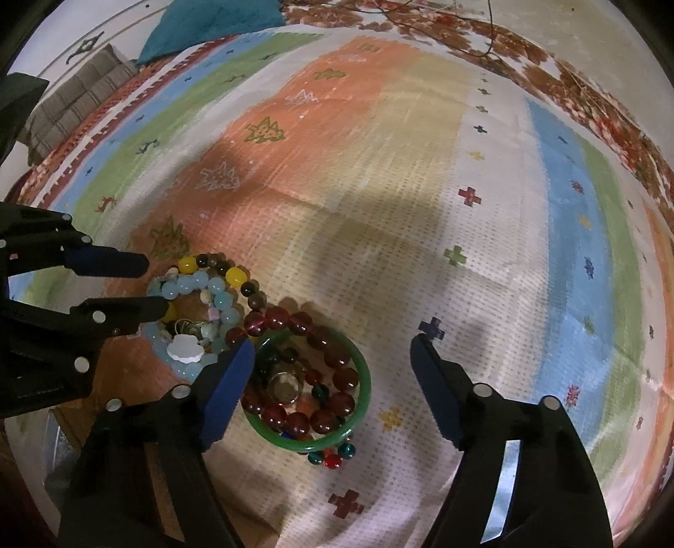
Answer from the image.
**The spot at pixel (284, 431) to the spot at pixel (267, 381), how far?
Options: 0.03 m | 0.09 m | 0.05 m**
0.03 m

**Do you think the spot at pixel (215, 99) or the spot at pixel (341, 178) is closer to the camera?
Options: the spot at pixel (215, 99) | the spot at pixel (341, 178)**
the spot at pixel (341, 178)

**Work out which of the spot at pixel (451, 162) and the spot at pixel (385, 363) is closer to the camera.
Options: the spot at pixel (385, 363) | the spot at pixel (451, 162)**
the spot at pixel (385, 363)

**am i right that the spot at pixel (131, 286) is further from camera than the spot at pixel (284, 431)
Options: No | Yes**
Yes

